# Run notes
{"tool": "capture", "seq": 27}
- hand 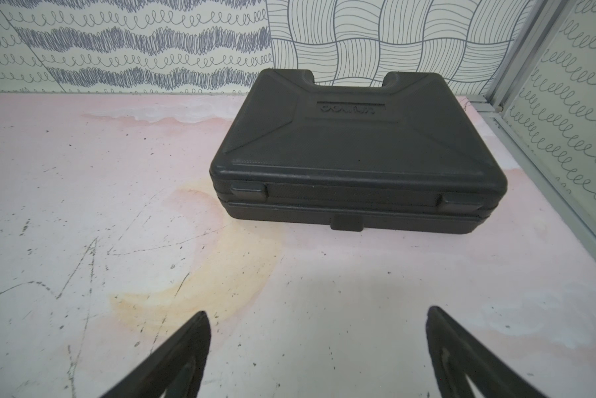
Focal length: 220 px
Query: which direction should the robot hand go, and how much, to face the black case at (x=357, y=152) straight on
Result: right: 3.3 cm, up: 3.6 cm
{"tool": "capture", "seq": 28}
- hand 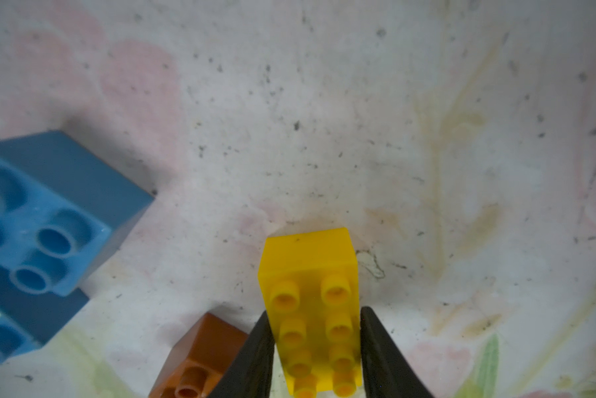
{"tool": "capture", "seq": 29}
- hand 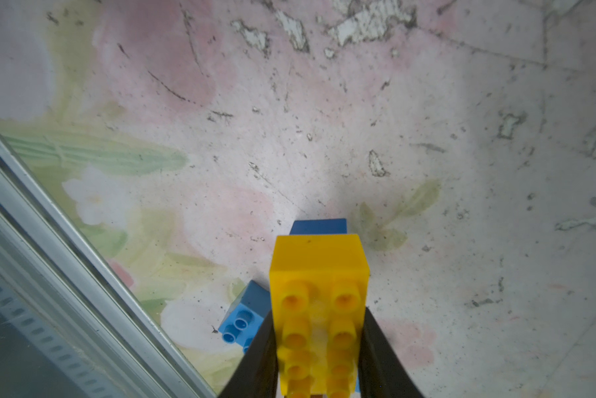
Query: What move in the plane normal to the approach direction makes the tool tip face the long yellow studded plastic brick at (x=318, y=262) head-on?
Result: right: 0.1 cm, up: 3.6 cm
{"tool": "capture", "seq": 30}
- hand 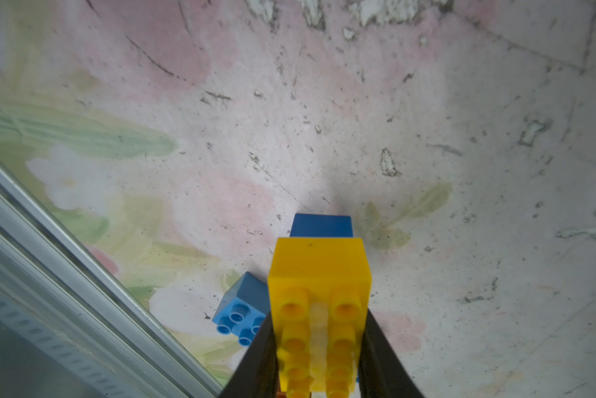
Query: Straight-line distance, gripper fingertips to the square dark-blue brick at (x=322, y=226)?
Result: 4.3 cm
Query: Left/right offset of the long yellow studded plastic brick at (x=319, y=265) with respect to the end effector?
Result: right: 0.1 cm
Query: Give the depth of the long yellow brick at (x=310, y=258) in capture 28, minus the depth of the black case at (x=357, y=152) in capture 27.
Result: -10.6 cm
